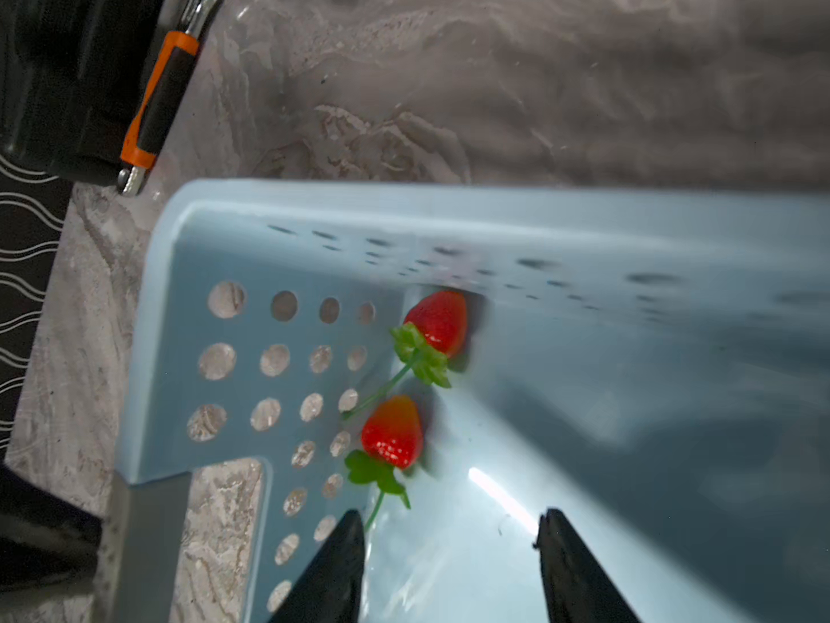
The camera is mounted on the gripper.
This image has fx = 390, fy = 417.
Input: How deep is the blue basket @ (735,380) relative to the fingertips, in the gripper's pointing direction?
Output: approx. 0.020 m
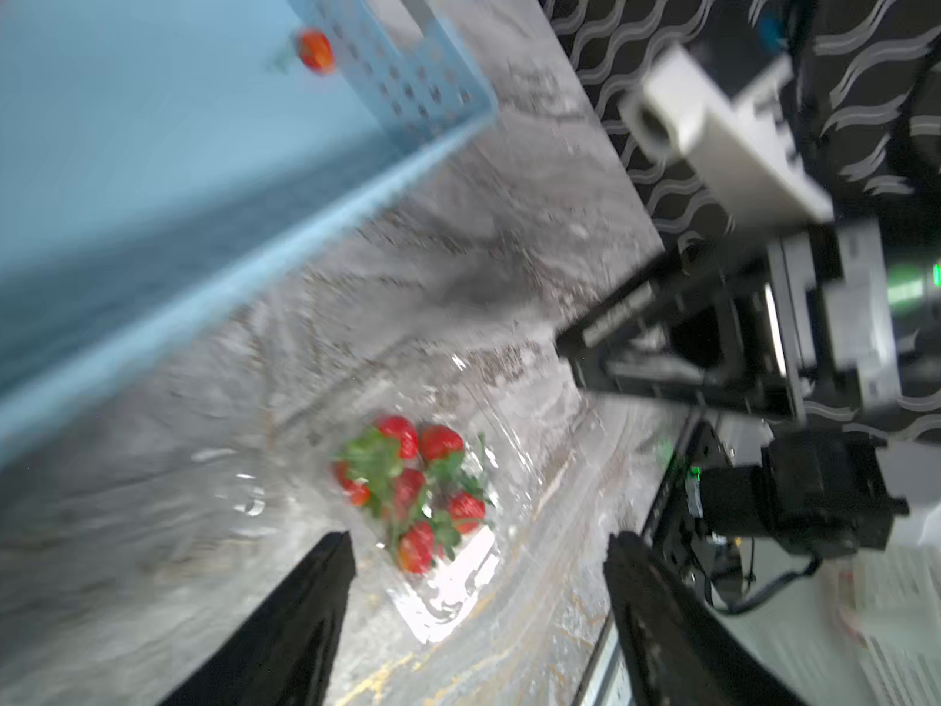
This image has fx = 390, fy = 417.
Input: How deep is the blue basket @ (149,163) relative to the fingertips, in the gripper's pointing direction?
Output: approx. 0.145 m
